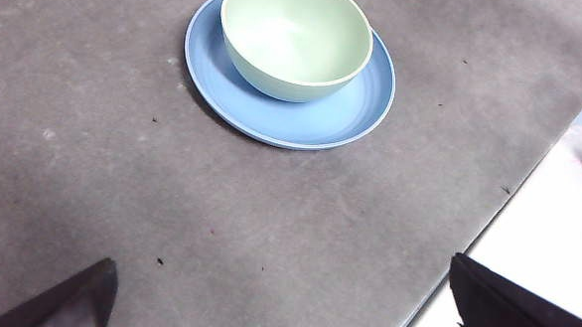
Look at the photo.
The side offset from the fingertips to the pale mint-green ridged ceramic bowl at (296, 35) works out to 1 centimetre to the right.
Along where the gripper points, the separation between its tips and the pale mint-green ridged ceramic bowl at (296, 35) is 37 centimetres.
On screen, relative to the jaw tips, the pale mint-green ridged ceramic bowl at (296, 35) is higher.
